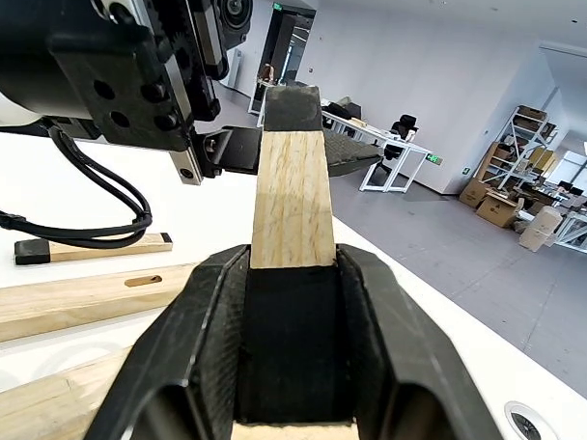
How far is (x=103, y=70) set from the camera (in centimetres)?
8.7

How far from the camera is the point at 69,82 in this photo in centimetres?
9.9

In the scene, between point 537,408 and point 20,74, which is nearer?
point 20,74

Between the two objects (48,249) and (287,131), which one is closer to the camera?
(287,131)

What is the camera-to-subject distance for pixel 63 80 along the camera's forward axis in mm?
99

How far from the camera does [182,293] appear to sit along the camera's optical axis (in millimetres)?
64

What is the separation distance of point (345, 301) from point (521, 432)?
1.110 feet

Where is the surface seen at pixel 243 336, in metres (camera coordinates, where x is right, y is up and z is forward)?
(-0.013, -0.031, 0.077)

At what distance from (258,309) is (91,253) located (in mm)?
287

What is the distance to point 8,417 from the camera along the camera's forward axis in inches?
5.63

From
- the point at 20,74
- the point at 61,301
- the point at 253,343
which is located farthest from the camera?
the point at 61,301

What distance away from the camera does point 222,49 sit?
5.23 inches

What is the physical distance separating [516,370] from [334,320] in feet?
1.366

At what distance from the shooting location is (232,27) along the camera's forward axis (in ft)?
0.471

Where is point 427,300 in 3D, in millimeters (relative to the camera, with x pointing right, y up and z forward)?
(202, -122, 436)

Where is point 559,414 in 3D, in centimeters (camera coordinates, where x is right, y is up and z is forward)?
(29.6, -21.6, 30.7)

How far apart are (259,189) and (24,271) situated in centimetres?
27.7

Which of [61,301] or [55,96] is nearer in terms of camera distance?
[55,96]

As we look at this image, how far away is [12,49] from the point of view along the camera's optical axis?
9.3 cm

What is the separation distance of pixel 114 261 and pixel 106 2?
278 millimetres

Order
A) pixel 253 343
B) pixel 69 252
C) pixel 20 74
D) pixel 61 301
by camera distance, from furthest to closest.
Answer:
1. pixel 69 252
2. pixel 61 301
3. pixel 20 74
4. pixel 253 343

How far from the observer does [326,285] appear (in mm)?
84

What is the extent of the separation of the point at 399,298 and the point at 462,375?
0.056 feet
